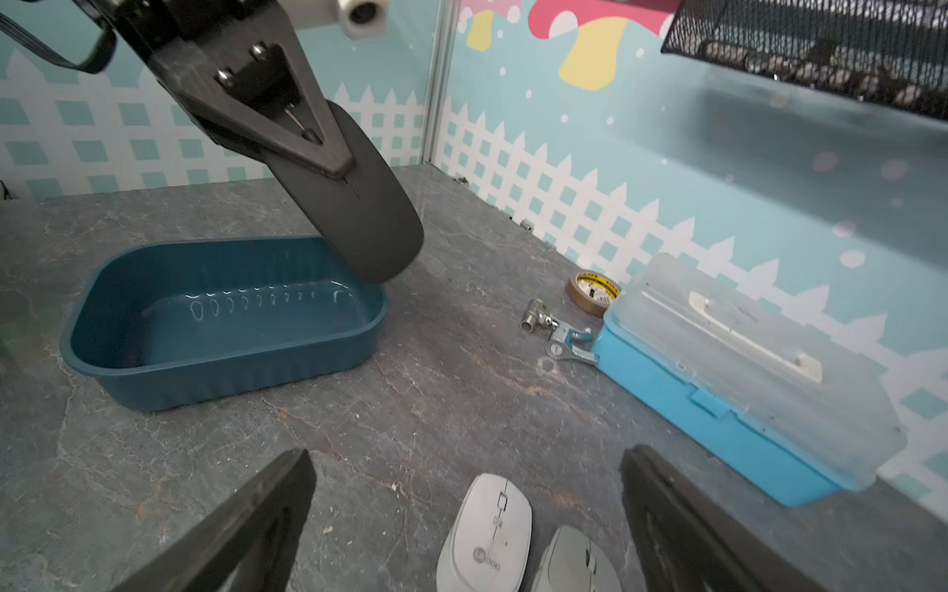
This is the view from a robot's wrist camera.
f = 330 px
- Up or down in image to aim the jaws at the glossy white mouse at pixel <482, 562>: Down.
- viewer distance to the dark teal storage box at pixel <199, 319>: 36.3 centimetres.
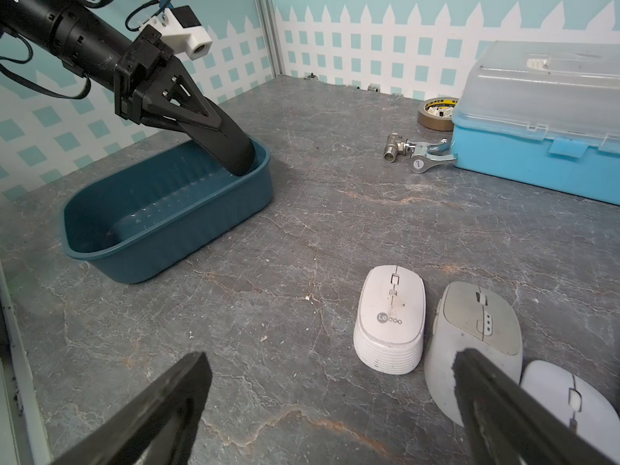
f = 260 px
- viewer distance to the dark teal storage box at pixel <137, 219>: 39.5 centimetres.
